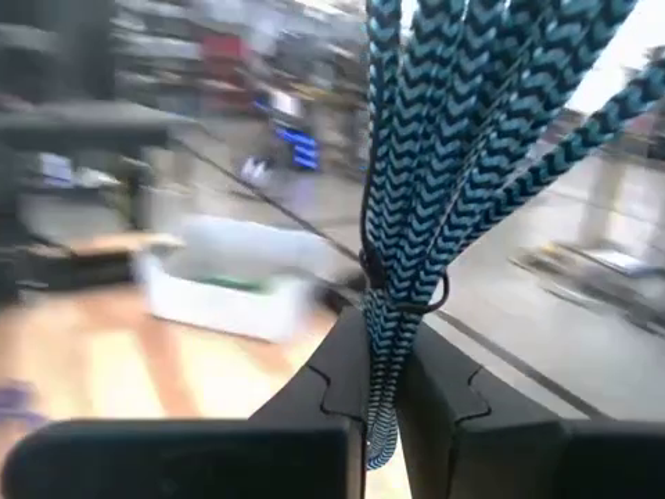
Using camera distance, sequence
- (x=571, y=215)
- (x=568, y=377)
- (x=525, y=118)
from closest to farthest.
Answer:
(x=525, y=118) < (x=568, y=377) < (x=571, y=215)

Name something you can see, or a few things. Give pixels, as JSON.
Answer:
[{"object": "tie", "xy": [413, 308]}, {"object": "bundled teal-and-black braided USB cable", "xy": [409, 165]}]

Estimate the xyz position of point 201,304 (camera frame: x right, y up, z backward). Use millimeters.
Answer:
(-141, -59, -489)

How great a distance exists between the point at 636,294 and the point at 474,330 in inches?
53.58

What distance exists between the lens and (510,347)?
2.252 meters

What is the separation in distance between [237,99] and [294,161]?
0.890 metres

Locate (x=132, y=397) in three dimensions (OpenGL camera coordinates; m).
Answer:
(-0.174, -0.128, -0.393)

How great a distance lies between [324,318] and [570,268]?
326.6cm

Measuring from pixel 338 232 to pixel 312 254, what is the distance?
3059mm

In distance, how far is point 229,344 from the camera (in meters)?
0.481

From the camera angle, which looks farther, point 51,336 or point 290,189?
point 290,189

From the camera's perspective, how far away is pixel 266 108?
15.580 ft

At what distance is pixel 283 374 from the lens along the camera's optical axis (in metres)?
0.442

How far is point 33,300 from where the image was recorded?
51.7 cm

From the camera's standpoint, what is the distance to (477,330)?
237.4 centimetres

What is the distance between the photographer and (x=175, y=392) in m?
0.404

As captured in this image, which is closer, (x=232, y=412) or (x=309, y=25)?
(x=232, y=412)

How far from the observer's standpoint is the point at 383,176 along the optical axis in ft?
0.240
